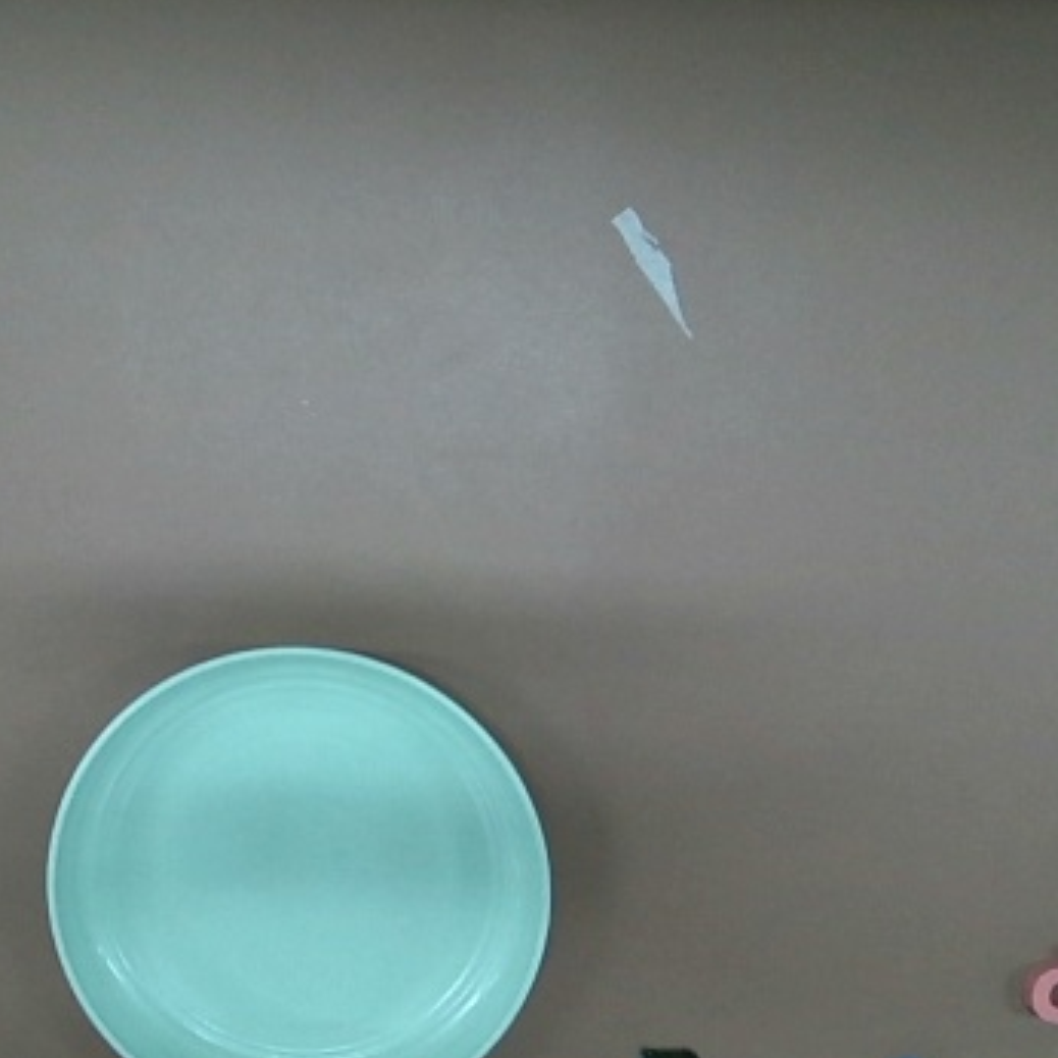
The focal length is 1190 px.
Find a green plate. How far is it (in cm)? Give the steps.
Pixel: (304, 876)
Endpoints: (50, 888), (548, 888)
Size in pixels = 548 - 50 = 498 px
Real size: about 19.8 cm
Depth = focal length * real size / size in pixels = 1190 * 19.8 / 498 = 47.3 cm
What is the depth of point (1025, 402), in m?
0.454
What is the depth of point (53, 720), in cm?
48.5
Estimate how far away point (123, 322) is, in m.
0.462
